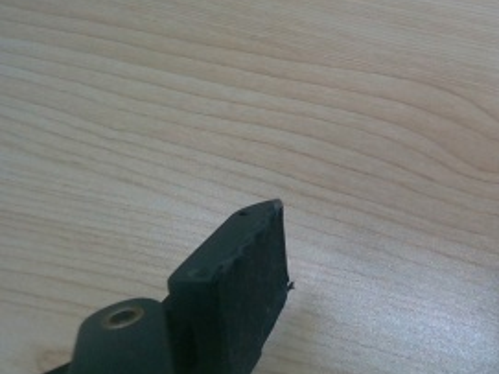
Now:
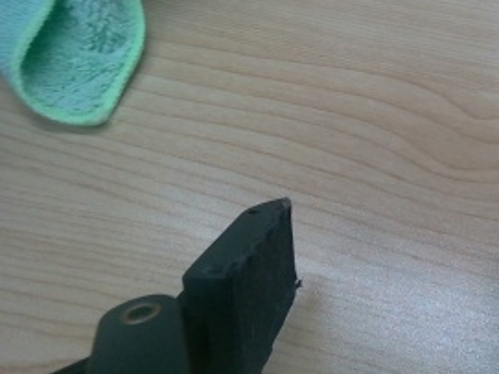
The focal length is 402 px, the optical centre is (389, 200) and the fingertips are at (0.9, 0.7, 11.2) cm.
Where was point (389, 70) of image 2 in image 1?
[417, 76]
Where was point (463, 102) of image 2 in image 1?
[490, 107]
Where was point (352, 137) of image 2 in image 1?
[383, 139]
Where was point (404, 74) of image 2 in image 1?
[431, 80]
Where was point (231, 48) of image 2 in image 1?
[263, 52]
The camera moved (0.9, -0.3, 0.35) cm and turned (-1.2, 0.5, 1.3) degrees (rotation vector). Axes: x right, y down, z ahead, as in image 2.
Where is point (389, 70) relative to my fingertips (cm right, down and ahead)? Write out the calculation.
Match in image 1: (417, 76)
Lens distortion: small
With the camera's turn undone = (417, 76) rotated by (1.2, -0.5, -1.3) degrees = (411, 66)
Shift in x = 411 − 389 = 22 px
Pixels from centre = 411 − 389 = 22 px
Depth = (focal length × move right − pixels from centre × move ahead) / shift = (402 × 0.9 − 22 × 0.35) / 22 = (361.8 − 7.7) / 22 = 354.1 / 22 = 16.1 cm
Right of the camera = (x − centre x) × depth / focal length = (389 − 389) × 16.1 / 402 = 0.0 cm
Down from the camera = (y − centre y) × depth / focal length = (70 − 200) × 16.1 / 402 = -5.2 cm
Offset = (right, down, depth) − fingertips = (0.0, -5.2, 16.1) − (0.9, 0.7, 11.2) = (-0.9, -5.9, 4.9) cm
If I closed now, would that point be between the fingertips? no
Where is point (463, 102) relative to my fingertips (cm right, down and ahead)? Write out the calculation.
Match in image 1: (490, 107)
Lens distortion: small
With the camera's turn undone = (490, 107) rotated by (1.2, -0.5, -1.3) degrees = (485, 96)
Shift in x = 485 − 463 = 22 px
Pixels from centre = 485 − 389 = 96 px
Depth = (focal length × move right − pixels from centre × move ahead) / shift = (402 × 0.9 − 96 × 0.35) / 22 = (361.8 − 33.6) / 22 = 328.2 / 22 = 14.9 cm
Right of the camera = (x − centre x) × depth / focal length = (463 − 389) × 14.9 / 402 = 2.7 cm
Down from the camera = (y − centre y) × depth / focal length = (102 − 200) × 14.9 / 402 = -3.6 cm
Offset = (right, down, depth) − fingertips = (2.7, -3.6, 14.9) − (0.9, 0.7, 11.2) = (1.8, -4.3, 3.7) cm
If I closed now, would that point be between the fingertips? no
